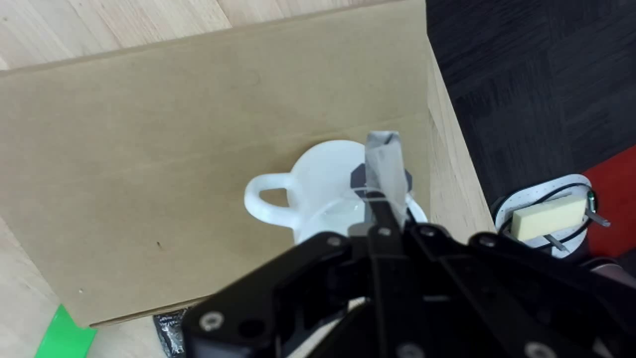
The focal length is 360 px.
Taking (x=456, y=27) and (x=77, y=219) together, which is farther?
(x=456, y=27)

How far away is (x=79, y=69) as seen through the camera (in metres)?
0.226

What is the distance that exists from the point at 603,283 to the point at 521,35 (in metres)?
1.400

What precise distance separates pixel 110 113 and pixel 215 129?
0.220 ft

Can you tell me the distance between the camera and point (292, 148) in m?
0.273

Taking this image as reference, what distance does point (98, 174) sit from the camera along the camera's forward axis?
0.846 feet

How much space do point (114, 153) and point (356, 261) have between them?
0.209 metres

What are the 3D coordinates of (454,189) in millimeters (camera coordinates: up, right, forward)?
(-11, 153, 415)

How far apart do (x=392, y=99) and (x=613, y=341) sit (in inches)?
8.11

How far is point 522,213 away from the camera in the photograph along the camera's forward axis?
4.977 ft

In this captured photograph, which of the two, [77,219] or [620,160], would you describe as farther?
[620,160]

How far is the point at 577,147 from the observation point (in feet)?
4.889

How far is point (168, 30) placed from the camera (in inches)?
11.80

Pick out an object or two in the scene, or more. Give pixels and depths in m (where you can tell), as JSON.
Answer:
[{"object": "mug", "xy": [327, 161], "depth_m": 0.236}, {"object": "dark tag", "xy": [357, 176]}, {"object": "teabag", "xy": [385, 161], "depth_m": 0.160}]

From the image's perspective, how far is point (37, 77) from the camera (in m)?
0.224

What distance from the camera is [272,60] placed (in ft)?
0.795

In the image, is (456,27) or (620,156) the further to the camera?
(620,156)

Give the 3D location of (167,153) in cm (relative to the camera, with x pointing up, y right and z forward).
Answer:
(1.9, -10.9, 25.9)
